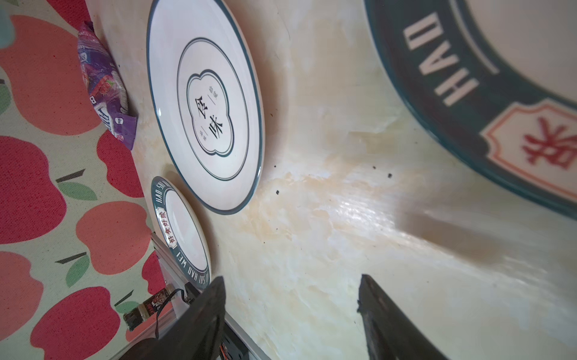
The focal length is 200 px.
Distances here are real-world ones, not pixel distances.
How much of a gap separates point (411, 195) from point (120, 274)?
702mm

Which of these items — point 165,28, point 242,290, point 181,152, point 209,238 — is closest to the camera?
point 165,28

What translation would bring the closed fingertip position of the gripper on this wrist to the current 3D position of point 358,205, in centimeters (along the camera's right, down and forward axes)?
(4.1, -3.3, 2.4)

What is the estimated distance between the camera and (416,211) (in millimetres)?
101

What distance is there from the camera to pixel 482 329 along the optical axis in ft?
0.316

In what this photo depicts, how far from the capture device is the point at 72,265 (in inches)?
17.76

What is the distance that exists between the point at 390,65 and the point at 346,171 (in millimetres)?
56

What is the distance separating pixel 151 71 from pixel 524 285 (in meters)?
0.314

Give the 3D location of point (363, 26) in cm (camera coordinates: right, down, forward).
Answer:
(3.4, -6.3, 9.3)

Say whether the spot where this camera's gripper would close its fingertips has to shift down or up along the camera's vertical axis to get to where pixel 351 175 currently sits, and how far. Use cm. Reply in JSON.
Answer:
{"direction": "up", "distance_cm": 5.0}

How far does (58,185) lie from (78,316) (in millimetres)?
307

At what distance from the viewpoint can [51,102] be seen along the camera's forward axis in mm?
376

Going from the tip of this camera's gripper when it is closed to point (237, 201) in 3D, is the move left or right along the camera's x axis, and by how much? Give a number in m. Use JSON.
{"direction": "left", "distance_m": 0.046}

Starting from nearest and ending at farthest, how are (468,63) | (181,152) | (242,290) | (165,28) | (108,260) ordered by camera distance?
(468,63)
(165,28)
(181,152)
(242,290)
(108,260)

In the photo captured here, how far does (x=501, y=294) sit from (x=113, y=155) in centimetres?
62.9

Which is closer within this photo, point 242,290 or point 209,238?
point 242,290

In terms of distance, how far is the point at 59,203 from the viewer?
0.412 meters

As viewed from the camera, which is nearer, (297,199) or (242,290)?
(297,199)

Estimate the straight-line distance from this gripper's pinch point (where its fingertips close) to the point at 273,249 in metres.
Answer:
0.095

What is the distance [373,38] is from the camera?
0.078m

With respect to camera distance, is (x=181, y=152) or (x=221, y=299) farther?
(x=181, y=152)

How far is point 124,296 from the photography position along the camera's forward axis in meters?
0.547

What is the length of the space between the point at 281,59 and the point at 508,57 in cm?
10.1

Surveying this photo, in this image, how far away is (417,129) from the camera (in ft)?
0.298

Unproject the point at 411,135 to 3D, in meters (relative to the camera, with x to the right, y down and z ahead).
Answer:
(0.056, -0.017, 0.093)

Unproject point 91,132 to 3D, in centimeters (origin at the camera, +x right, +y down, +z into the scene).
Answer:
(-41.9, -8.3, 42.6)

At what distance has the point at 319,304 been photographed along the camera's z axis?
0.168m
